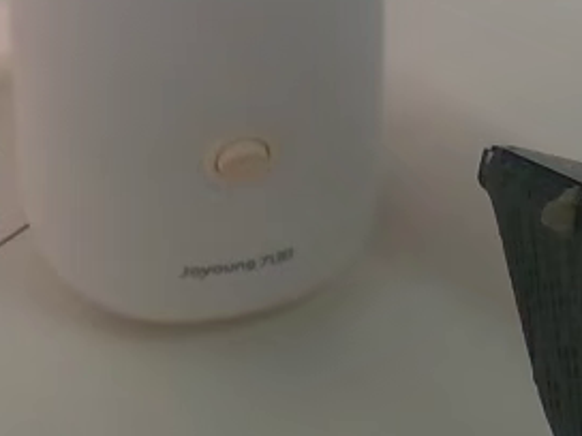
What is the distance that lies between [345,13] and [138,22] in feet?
0.198

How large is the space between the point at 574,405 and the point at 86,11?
17.5cm

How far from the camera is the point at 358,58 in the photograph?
0.843ft

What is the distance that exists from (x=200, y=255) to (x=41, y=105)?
2.74 inches

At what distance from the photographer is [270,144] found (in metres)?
0.253

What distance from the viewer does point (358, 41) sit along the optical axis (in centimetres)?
25.3

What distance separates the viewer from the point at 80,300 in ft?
1.008

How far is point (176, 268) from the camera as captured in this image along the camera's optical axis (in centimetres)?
27.8

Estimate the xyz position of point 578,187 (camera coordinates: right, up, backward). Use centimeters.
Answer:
(2.7, 0.3, -8.7)

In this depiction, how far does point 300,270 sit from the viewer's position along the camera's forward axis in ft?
0.960

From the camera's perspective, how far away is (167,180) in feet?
0.834

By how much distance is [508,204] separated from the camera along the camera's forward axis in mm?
102

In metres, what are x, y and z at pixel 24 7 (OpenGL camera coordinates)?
(-0.079, 0.062, -0.238)

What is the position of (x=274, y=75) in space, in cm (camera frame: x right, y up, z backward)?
(-0.5, 4.0, -23.8)

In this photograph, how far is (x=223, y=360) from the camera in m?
0.294
